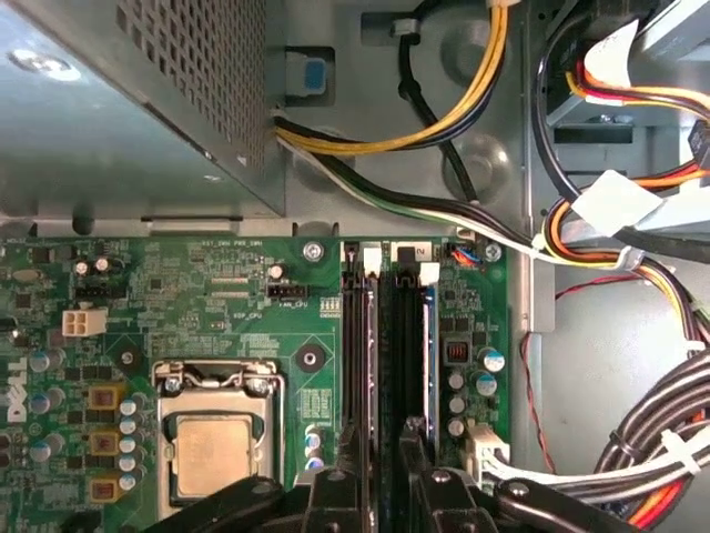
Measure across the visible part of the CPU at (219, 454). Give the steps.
True span ≈ 3.1 cm
Opposite edges: (173, 456), (250, 454)
Apparent span = √((250 - 173)² + (456 - 454)²) = 77 px
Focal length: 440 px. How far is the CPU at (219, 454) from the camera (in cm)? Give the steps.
Distance from the camera = focal length × true span / apparent span = 440 × 3.1 / 77 = 17.7 cm
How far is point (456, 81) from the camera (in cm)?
19.2
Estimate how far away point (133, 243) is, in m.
0.182
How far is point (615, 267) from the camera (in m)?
0.151
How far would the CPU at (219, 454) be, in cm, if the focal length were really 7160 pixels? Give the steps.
Distance from the camera = focal length × true span / apparent span = 7160 × 3.1 / 77 = 288.3 cm
